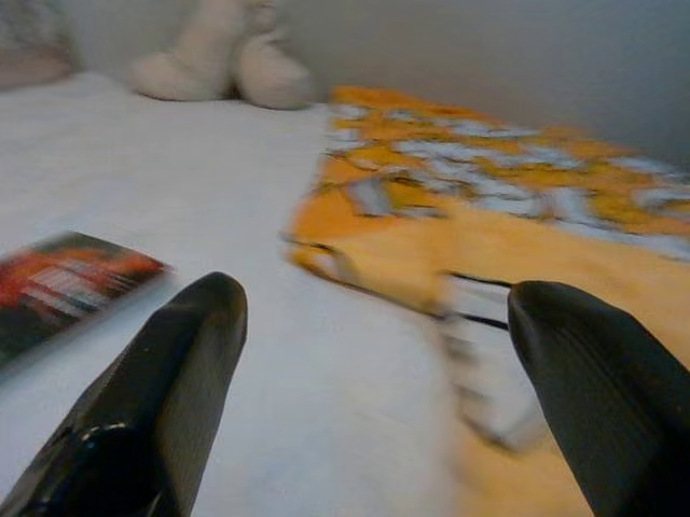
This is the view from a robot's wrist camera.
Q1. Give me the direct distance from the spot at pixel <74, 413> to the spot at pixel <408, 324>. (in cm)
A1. They're about 34.5 centimetres apart.

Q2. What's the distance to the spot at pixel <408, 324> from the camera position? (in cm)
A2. That's 39.0 centimetres.

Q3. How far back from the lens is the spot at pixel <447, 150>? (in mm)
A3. The camera is 904 millimetres from the spot at pixel <447, 150>.

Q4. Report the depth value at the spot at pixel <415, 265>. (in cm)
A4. It's about 42.7 centimetres away.

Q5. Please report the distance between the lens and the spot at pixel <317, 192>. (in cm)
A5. I'd estimate 63.3 centimetres.

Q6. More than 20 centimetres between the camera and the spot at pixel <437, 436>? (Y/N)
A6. Y.

